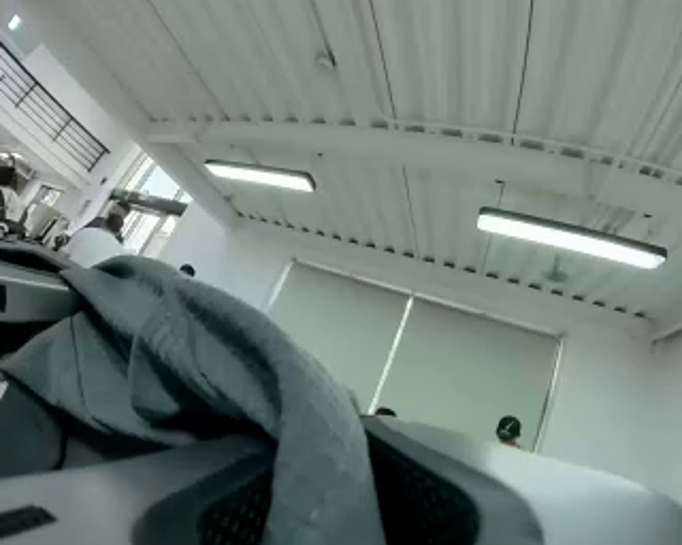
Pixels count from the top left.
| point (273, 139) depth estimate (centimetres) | 220.4 |
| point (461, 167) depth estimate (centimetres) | 171.3 |
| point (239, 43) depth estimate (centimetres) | 162.7 |
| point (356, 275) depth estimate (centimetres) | 362.8 |
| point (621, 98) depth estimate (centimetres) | 103.5 |
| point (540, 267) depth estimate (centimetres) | 255.1 |
